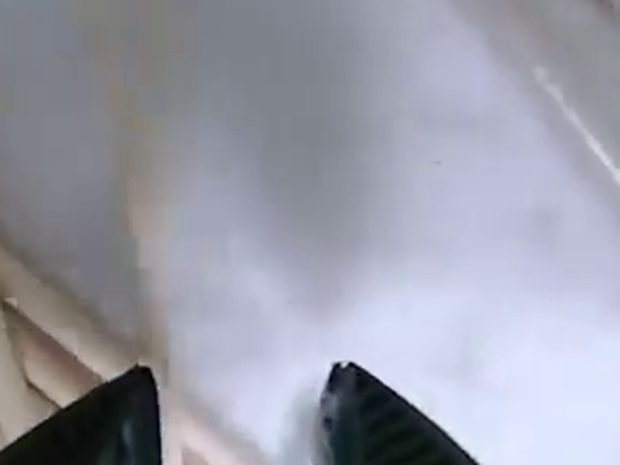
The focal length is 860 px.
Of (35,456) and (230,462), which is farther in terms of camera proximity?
(230,462)

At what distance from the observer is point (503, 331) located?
6.50 inches

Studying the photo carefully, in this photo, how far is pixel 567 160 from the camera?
0.513 feet

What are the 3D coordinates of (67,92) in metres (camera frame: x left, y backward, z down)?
(0.041, -0.143, -0.024)

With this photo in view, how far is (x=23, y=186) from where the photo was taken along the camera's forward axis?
147 mm

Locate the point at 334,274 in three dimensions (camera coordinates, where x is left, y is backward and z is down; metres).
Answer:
(-0.004, -0.159, 0.008)

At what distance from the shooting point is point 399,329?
0.535ft

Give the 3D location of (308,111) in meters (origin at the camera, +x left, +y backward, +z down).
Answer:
(0.000, -0.149, -0.021)

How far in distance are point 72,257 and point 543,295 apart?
8.5cm

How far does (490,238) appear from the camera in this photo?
0.522 feet

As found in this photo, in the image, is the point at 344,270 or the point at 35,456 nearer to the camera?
the point at 35,456

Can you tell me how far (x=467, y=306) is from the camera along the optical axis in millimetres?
163

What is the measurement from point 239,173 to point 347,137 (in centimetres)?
2.0

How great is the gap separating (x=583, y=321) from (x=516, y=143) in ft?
0.120

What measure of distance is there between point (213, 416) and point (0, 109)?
2.76 inches

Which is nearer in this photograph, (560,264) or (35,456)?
(35,456)

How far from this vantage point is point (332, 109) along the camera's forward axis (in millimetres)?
149

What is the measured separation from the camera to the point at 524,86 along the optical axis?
0.497 ft

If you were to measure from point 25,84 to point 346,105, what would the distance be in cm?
5.5

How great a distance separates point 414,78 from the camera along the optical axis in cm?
14.9
